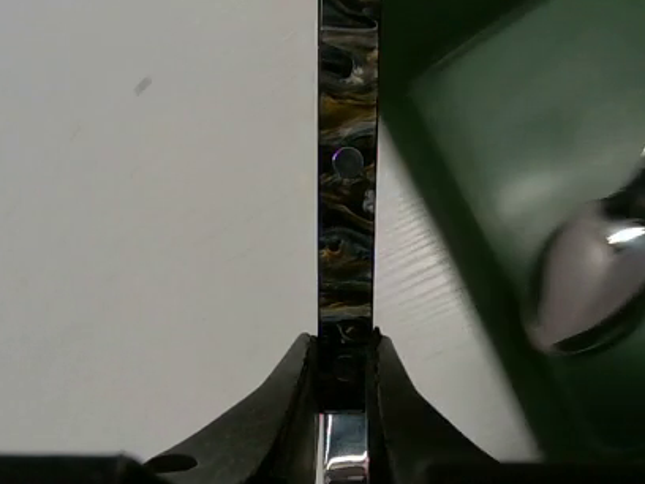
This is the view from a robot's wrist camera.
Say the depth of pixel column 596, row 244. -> The depth at pixel column 596, row 244 is 20.8cm.
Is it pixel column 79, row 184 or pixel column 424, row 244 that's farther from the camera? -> In terms of distance to the camera, between pixel column 79, row 184 and pixel column 424, row 244 the larger belongs to pixel column 79, row 184.
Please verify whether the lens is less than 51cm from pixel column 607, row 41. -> yes
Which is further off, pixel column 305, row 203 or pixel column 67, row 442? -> Given pixel column 305, row 203 and pixel column 67, row 442, the farther one from the lens is pixel column 67, row 442.
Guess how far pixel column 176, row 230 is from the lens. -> Measured from the camera, pixel column 176, row 230 is 33.5cm away.
